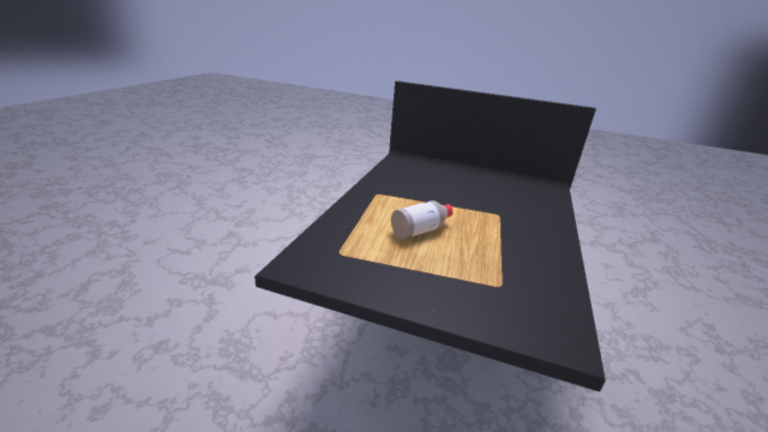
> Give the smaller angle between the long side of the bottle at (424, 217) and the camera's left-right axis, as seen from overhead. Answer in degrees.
Around 35°.
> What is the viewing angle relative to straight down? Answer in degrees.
Around 62°.
